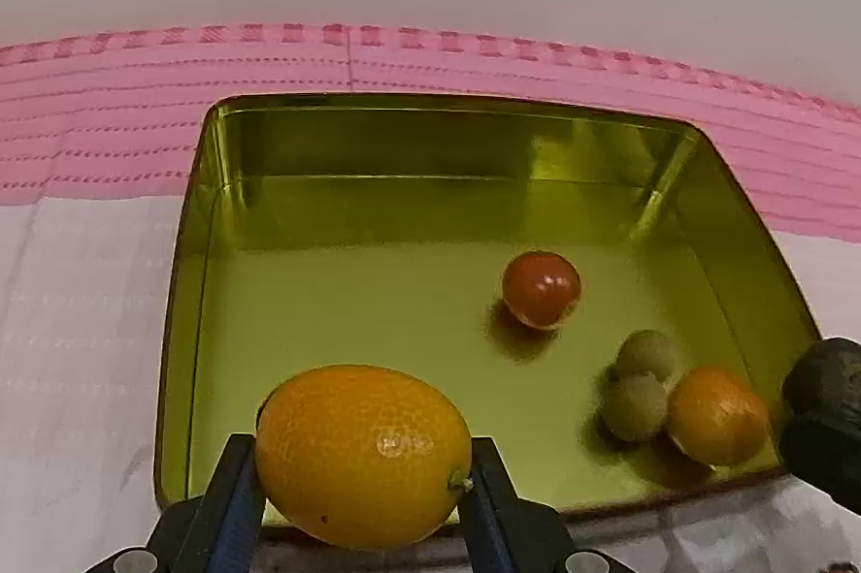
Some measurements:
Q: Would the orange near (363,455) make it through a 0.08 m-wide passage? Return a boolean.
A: True
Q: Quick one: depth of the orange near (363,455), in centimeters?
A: Roughly 9.7 cm from the viewpoint.
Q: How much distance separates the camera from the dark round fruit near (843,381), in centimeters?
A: The dark round fruit near (843,381) sits about 11.7 cm away.
